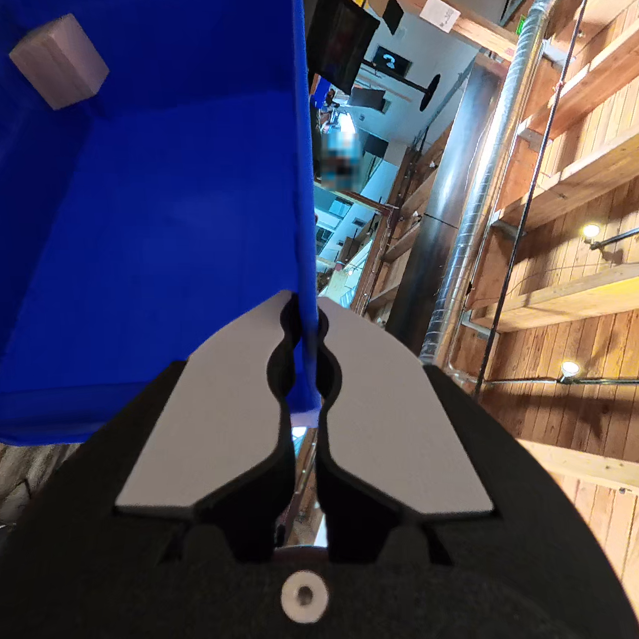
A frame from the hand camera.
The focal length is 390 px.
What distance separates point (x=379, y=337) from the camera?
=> around 10.5cm
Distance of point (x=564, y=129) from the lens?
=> around 455.1cm
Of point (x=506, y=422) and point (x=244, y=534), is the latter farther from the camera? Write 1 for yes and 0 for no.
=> 0
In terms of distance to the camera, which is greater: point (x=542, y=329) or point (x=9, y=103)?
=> point (x=542, y=329)
